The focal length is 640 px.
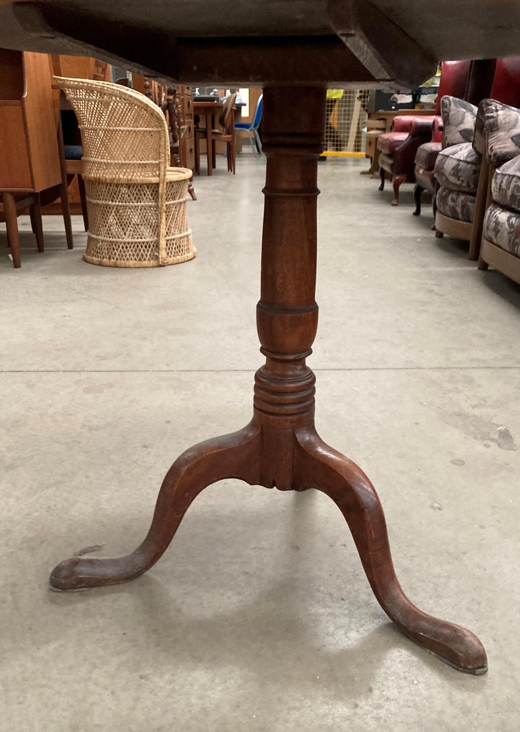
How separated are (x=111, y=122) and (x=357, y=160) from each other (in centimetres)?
623

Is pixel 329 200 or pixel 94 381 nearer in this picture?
pixel 94 381

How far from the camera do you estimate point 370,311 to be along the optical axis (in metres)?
2.27

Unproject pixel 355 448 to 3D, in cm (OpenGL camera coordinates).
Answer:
(20, -17, -133)

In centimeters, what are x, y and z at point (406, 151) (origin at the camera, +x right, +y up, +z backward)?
(102, 149, -446)

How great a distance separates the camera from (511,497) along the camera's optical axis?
1177 millimetres

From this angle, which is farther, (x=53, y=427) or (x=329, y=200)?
(x=329, y=200)

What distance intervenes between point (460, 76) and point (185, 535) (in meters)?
4.05

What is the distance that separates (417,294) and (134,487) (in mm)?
1627

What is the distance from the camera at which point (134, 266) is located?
2.76m

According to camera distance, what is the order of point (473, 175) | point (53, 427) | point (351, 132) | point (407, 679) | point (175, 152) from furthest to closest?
1. point (351, 132)
2. point (175, 152)
3. point (473, 175)
4. point (53, 427)
5. point (407, 679)

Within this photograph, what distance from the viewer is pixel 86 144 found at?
8.68 ft

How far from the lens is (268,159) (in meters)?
0.86

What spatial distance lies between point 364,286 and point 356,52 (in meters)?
2.08

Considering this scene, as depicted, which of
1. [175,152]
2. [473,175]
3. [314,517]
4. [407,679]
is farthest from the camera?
[175,152]

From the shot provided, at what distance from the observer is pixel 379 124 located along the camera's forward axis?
6348mm

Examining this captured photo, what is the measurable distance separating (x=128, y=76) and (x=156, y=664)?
679 cm

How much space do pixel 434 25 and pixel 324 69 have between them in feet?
0.50

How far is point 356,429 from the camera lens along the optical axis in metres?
1.41

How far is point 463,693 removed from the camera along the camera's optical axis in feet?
2.55

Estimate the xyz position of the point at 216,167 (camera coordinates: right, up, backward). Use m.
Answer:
(-0.48, 2.17, -7.05)

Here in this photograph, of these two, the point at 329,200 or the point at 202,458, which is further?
the point at 329,200

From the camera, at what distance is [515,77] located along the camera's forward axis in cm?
303
